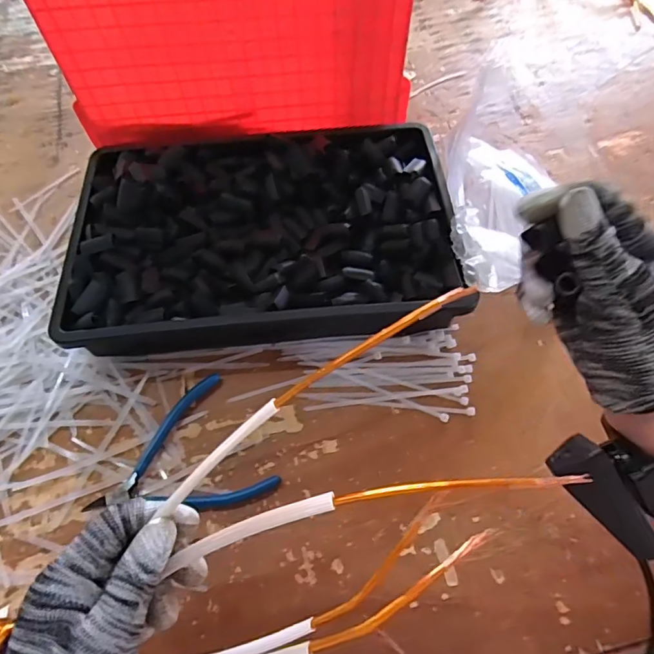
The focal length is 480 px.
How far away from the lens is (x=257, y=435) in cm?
42.0

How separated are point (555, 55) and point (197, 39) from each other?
20.44 inches

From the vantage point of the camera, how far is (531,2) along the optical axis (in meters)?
0.778

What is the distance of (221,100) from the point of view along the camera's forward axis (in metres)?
0.550

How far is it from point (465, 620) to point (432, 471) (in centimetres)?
10.7

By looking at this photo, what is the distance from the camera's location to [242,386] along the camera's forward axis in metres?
0.440

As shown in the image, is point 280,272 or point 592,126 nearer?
point 280,272

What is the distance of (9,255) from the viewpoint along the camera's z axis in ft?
1.711

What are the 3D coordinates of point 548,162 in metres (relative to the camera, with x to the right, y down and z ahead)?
(0.274, -0.203, 0.589)

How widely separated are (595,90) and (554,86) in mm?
53

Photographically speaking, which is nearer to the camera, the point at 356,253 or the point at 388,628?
the point at 388,628

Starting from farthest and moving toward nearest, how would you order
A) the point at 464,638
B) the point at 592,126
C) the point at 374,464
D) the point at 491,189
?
the point at 592,126
the point at 491,189
the point at 374,464
the point at 464,638

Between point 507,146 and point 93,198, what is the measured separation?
1.612 feet

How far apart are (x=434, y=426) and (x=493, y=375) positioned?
0.076 meters

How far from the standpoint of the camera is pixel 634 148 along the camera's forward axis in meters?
0.601

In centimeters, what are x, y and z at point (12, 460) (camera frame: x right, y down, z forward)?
(-27.0, 11.5, 40.8)

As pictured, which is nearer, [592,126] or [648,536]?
[648,536]

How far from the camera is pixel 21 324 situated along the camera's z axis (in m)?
0.471

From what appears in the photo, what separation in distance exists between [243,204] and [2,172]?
328 millimetres

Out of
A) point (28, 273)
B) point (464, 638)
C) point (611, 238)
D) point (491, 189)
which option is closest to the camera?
point (611, 238)

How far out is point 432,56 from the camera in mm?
700

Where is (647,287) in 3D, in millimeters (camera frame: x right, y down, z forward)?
(165, -20, 245)

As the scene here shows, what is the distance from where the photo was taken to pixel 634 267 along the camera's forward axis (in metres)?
0.249
